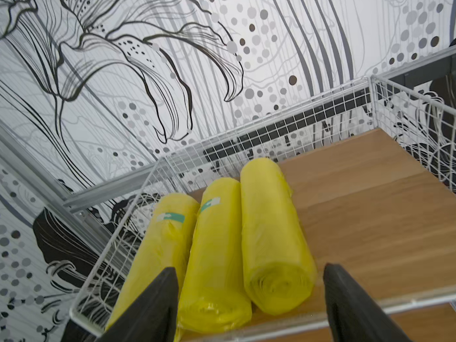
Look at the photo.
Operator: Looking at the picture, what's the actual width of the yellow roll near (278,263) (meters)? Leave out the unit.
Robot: 0.049
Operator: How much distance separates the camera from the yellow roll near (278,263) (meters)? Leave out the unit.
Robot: 0.145
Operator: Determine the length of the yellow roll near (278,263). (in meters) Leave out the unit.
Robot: 0.132
